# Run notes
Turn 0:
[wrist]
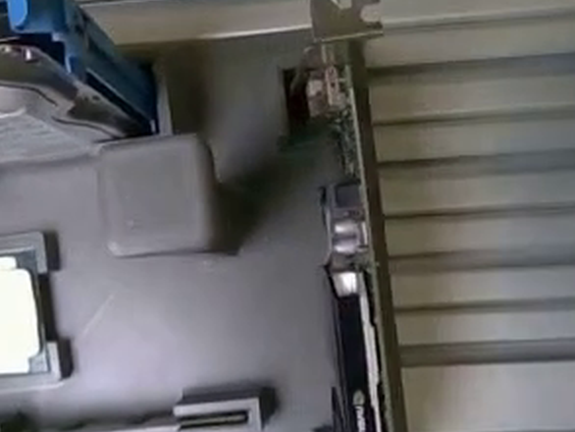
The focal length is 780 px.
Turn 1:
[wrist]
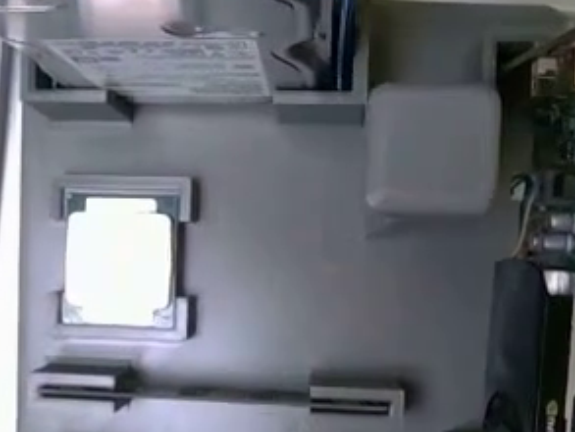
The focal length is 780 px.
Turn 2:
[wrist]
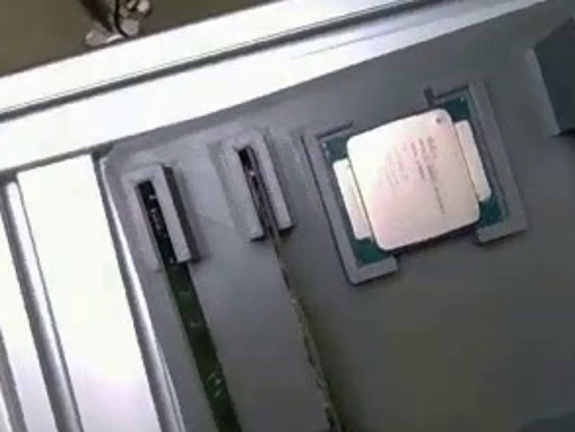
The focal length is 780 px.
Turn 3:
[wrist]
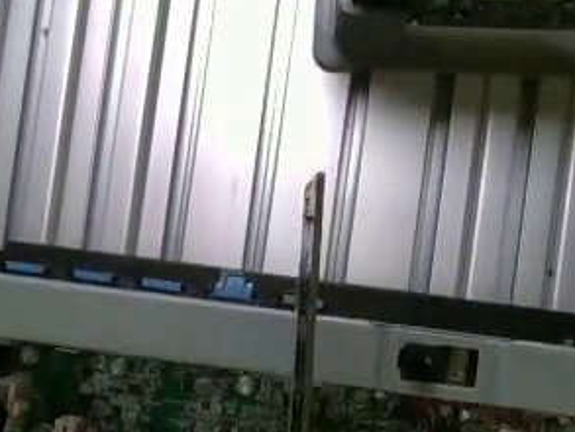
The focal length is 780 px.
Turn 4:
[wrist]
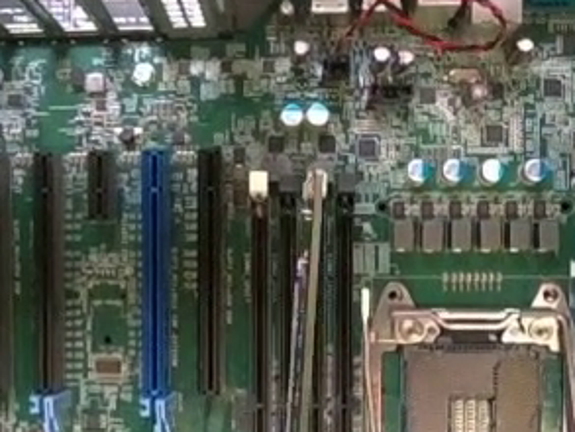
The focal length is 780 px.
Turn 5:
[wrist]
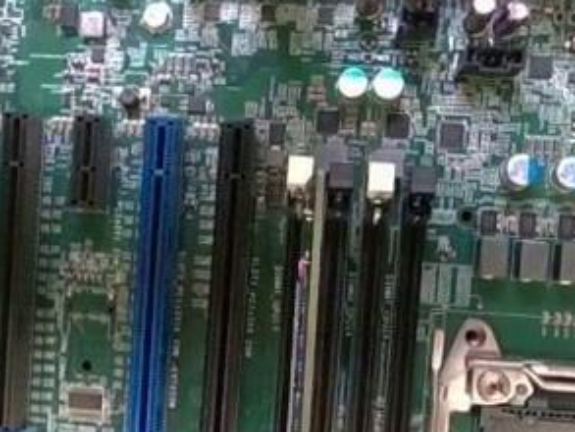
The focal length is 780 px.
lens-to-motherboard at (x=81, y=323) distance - 9 in
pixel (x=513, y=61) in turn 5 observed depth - 8 in
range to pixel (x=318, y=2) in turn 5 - 9 in
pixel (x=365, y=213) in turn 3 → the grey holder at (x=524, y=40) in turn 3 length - 4 in
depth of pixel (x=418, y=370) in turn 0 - 13 in
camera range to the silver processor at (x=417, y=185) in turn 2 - 11 in
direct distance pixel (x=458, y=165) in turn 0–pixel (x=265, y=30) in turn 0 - 4 in
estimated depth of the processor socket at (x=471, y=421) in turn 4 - 11 in
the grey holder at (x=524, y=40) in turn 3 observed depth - 15 in
